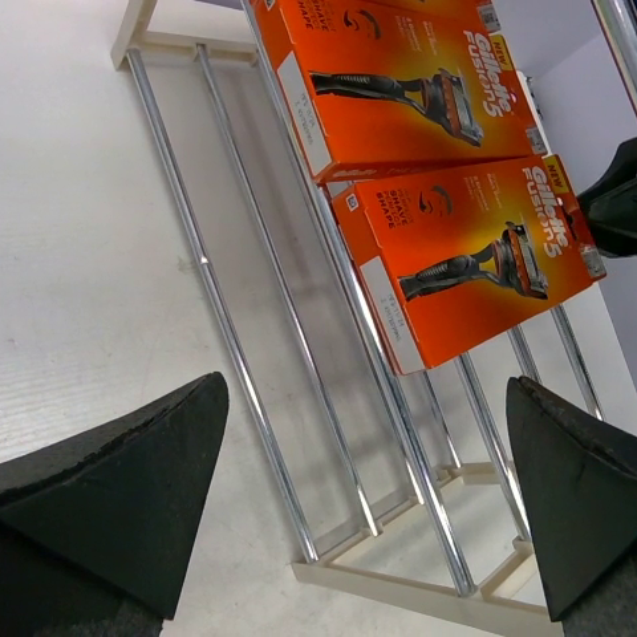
**Looking at this photo's reflection in a mirror, which side of the picture is the shelf bar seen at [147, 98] on, right or left?**
right

**Would turning the camera to the right make the shelf bar drift toward the edge of the frame?**
yes

